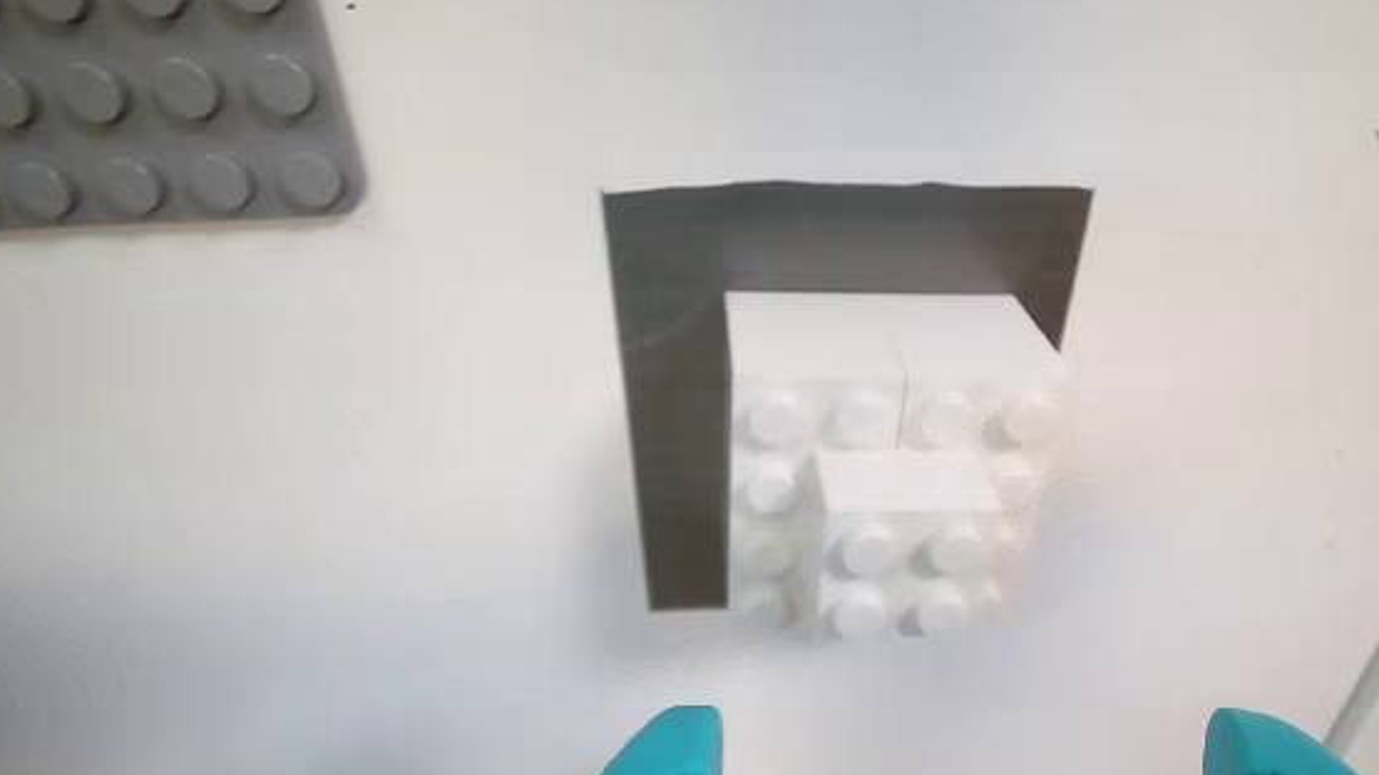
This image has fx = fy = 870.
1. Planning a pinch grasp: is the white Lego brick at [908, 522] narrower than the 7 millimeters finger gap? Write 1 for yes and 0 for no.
0
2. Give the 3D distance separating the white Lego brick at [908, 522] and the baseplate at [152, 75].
About 72 millimeters.
